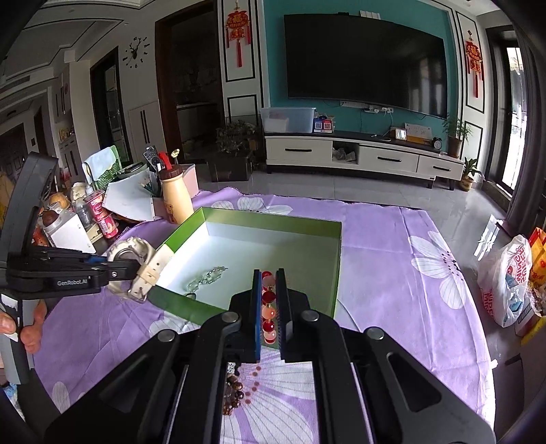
Relative to the camera, the point at column 366, row 142 sits at a depth of 1.6 metres.
distance from the point at column 318, row 121 to the point at column 187, row 113 is roughly 2.2 metres
Taking depth into account, the point at column 366, row 142 and the point at column 207, row 211 are 1.7 metres apart.
The extra depth of the point at column 187, row 113 over the point at column 376, row 297 is 2.6 metres.
In camera coordinates, the point at column 284, row 129 has a depth of 1.8 metres.
The point at column 167, row 137 sits 2.4 metres from the camera.
Looking through the camera, the point at column 207, row 211 is about 0.4 metres away.
From the viewpoint of this photo, the point at column 318, row 121 is 1.7 metres away.
